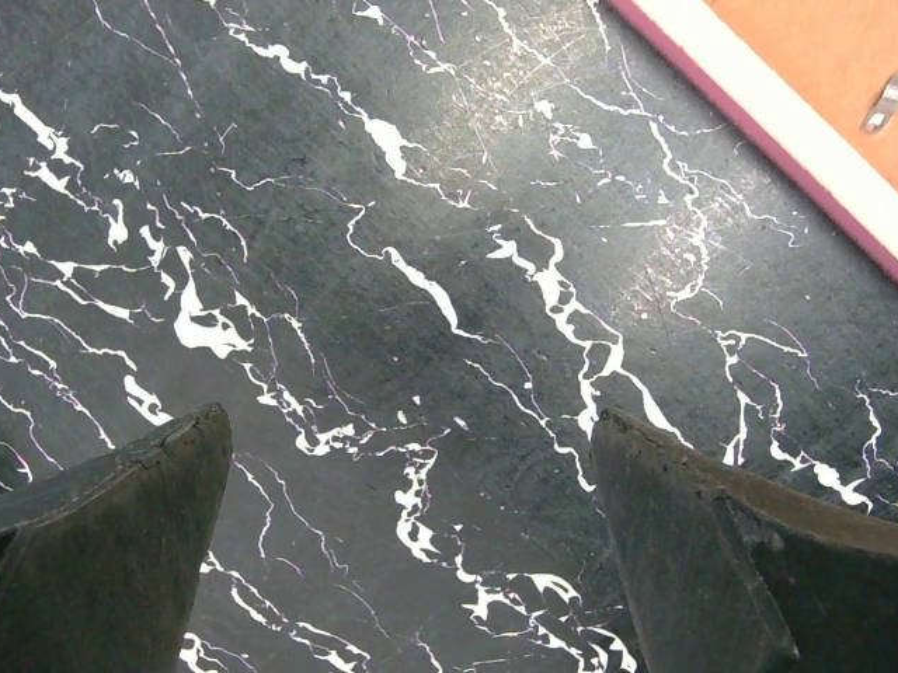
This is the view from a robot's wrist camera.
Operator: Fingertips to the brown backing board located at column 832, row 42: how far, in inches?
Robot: 9.1 in in a straight line.
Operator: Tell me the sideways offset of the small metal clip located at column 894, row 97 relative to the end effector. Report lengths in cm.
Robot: About 19.3 cm to the right, I think.
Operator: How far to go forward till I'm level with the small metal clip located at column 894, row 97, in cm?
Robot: I'd say 14.7 cm.
